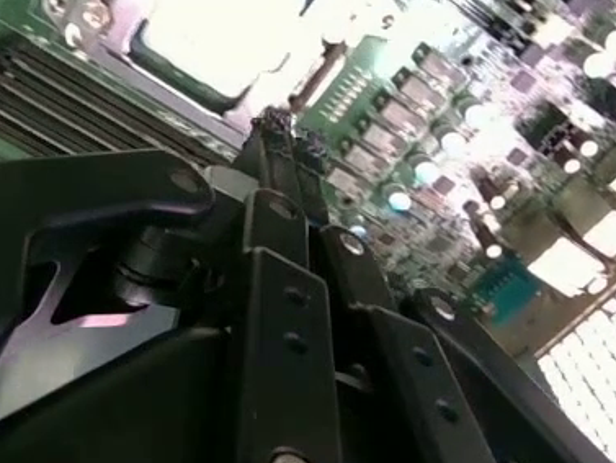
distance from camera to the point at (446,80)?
23.0 cm
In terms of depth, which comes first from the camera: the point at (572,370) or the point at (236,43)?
the point at (236,43)
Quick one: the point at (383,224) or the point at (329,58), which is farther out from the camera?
the point at (383,224)
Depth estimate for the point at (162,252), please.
10.5 cm
